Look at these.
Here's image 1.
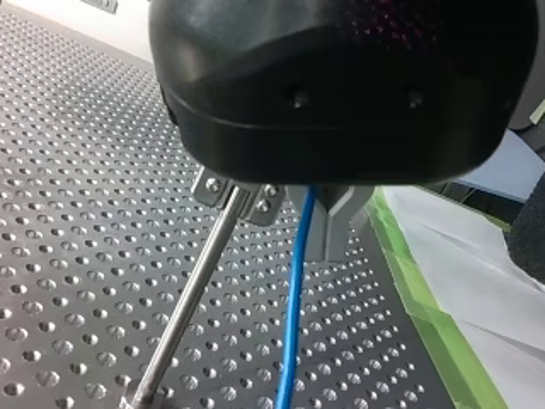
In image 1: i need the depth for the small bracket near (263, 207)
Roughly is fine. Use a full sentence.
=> The depth of the small bracket near (263, 207) is 19 centimeters.
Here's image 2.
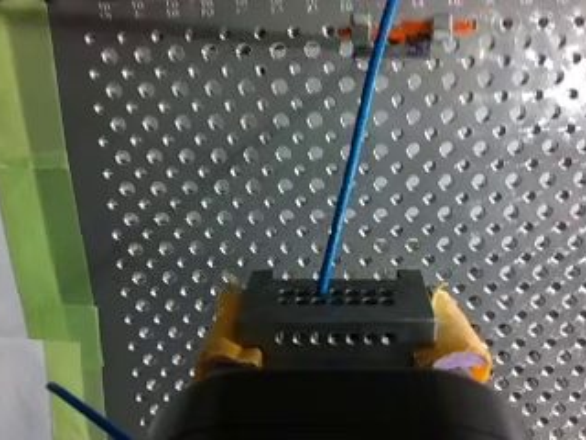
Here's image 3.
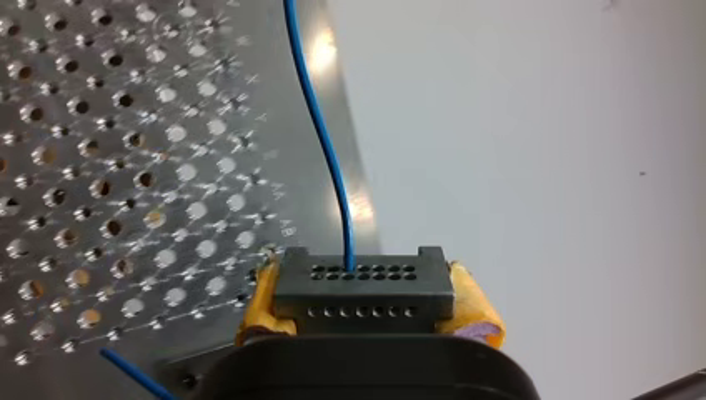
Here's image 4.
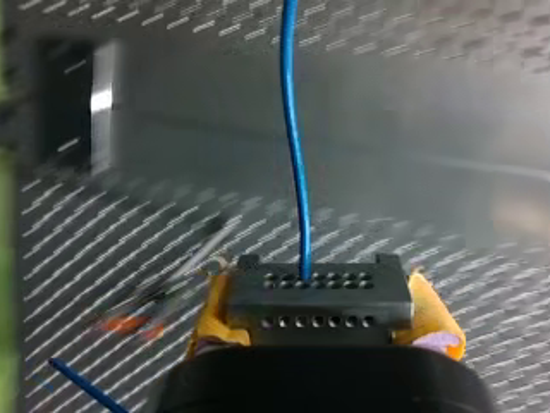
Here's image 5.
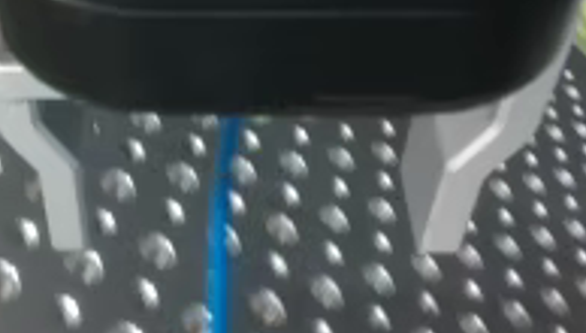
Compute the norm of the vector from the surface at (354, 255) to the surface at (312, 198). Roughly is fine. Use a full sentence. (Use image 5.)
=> A string stretched from the surface at (354, 255) to the surface at (312, 198) would measure 2 centimeters.
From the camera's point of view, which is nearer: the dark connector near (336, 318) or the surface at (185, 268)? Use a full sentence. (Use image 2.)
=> Of the dark connector near (336, 318) and the surface at (185, 268), the camera is closer to the dark connector near (336, 318).
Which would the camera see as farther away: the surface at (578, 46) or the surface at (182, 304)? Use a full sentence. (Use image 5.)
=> Looking at the surface at (578, 46) and the surface at (182, 304), the one further back is the surface at (578, 46).
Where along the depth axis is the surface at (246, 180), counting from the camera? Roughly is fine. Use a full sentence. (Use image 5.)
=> The distance from the camera to the surface at (246, 180) is 24 centimeters.
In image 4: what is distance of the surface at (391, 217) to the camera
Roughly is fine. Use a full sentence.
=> Judging by eye, the surface at (391, 217) is 40 centimeters from the camera.
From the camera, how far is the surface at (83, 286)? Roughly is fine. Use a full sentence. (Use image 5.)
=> The surface at (83, 286) is at a depth of 19 centimeters.
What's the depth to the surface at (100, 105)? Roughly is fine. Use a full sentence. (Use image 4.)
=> The scene depth at the surface at (100, 105) is 42 centimeters.
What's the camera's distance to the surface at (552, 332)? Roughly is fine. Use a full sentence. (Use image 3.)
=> In camera coordinates, the surface at (552, 332) has a depth of 32 centimeters.
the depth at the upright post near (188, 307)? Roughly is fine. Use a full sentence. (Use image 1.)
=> From where the picture was taken, the upright post near (188, 307) is about 20 centimeters away.
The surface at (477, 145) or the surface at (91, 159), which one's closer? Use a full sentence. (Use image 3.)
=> Of the surface at (91, 159) and the surface at (477, 145), the lower depth value goes to the surface at (91, 159).
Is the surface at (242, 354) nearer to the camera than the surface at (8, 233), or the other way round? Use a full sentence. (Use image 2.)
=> Comparing how far the surface at (8, 233) and the surface at (242, 354) are from the camera, the nearer is the surface at (242, 354).
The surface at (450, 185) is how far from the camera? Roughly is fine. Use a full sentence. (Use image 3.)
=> The surface at (450, 185) sits 30 centimeters from the camera.
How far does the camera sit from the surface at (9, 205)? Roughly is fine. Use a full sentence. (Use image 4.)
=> From where the picture was taken, the surface at (9, 205) is about 47 centimeters away.
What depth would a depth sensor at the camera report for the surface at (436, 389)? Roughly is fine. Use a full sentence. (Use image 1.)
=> The surface at (436, 389) sits 33 centimeters from the camera.
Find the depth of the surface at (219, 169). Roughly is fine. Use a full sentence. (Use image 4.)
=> The camera is separated from the surface at (219, 169) by 42 centimeters.
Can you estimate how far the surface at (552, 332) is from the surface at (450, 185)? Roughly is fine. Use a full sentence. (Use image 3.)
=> Taking depth into account, the surface at (450, 185) and the surface at (552, 332) are 12 centimeters apart.
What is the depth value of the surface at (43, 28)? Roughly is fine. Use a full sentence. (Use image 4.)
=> The distance between the lens and the surface at (43, 28) is 42 centimeters.
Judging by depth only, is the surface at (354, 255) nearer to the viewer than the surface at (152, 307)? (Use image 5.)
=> No
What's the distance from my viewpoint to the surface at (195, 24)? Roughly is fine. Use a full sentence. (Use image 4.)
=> The surface at (195, 24) appears at a camera distance of 39 centimeters.
